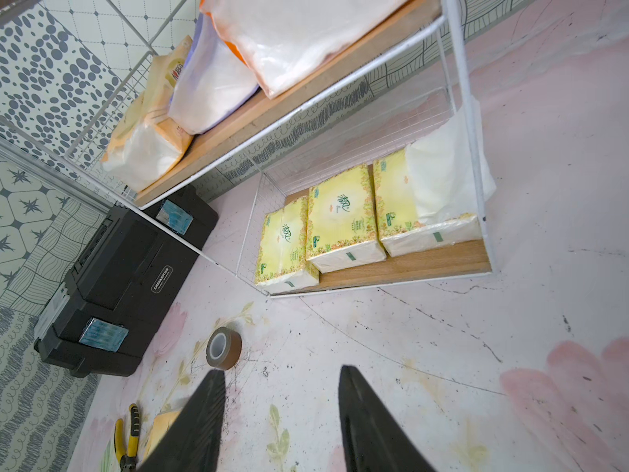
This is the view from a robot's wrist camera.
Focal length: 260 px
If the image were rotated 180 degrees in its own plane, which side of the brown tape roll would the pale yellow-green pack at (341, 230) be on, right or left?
left
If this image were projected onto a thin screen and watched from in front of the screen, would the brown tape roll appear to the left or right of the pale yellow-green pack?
left
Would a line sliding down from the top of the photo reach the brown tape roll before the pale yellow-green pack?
no
